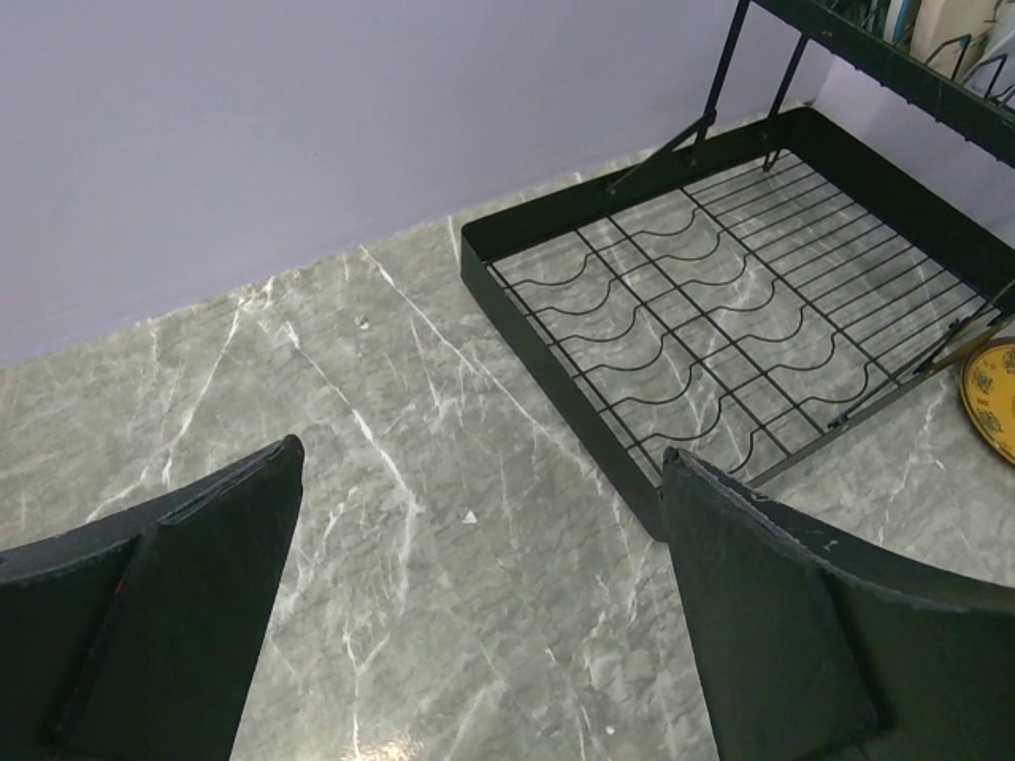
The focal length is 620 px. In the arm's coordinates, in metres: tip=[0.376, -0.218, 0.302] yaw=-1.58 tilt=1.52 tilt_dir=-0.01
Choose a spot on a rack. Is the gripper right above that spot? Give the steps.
Rack: at (727, 300)
Where the gripper would land: (474, 691)
Gap right in the picture ≈ 0.208 m
Gap up in the picture ≈ 0.310 m
Picture right, in the arm's axes = (cos(yaw), sin(yaw)) = (cos(-1.58), sin(-1.58)) = (-0.009, -1.000)
Picture up, in the arm's axes = (-sin(yaw), cos(yaw)) = (1.000, -0.009)
Move = gap right × picture right + gap up × picture up = 0.208 × (-0.009, -1.000) + 0.310 × (1.000, -0.009) = (0.308, -0.211) m
Goal = tip + move = (0.376, -0.218) + (0.308, -0.211) = (0.684, -0.429) m
Distance to move = √(0.308² + (-0.211)²) = 0.373 m
Lined up (within 0.02 m)? 0.373 ≥ 0.02, so no
